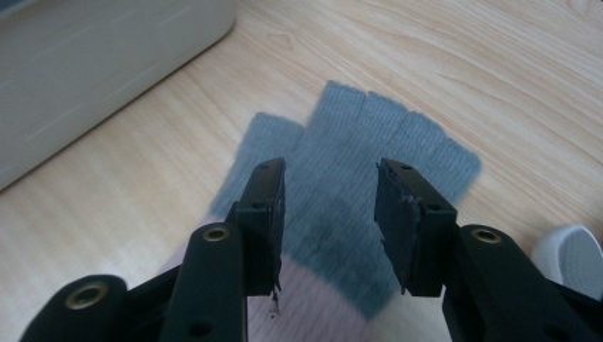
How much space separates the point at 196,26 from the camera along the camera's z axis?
18.0 cm

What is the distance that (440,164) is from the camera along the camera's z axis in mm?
157

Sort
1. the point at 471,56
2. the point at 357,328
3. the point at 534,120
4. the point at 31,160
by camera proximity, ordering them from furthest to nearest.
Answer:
1. the point at 471,56
2. the point at 534,120
3. the point at 31,160
4. the point at 357,328

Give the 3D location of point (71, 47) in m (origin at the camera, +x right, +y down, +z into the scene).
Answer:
(-0.101, -0.054, 0.135)

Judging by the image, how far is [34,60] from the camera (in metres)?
0.127

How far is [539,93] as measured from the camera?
0.188 metres

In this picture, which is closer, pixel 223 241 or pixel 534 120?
pixel 223 241

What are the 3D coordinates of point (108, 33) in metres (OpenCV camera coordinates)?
(-0.089, -0.064, 0.143)

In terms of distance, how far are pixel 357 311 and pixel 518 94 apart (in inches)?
6.38

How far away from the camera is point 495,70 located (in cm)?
19.6

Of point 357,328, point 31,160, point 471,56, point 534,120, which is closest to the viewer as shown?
point 357,328

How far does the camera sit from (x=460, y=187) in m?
0.154

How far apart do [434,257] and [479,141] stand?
127 millimetres

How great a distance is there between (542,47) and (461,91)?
7.4cm

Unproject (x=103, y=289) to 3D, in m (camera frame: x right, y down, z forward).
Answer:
(-0.036, 0.021, 0.055)

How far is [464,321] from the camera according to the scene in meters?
0.060

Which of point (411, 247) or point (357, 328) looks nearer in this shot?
point (411, 247)

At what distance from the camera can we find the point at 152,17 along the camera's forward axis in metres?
0.155

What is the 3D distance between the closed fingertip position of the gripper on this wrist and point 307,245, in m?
0.027

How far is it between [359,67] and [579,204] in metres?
0.139

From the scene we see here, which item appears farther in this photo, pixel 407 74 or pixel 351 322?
pixel 407 74

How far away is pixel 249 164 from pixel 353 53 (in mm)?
105

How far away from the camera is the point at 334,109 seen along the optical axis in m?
0.174

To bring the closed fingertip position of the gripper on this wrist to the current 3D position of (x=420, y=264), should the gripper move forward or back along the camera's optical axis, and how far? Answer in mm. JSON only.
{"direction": "back", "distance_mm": 41}

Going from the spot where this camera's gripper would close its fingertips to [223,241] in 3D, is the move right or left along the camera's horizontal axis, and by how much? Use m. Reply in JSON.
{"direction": "left", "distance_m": 0.025}

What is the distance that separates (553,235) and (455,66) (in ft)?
0.383

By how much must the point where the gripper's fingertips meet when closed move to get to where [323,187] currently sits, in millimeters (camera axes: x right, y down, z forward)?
(2, 1, 32)
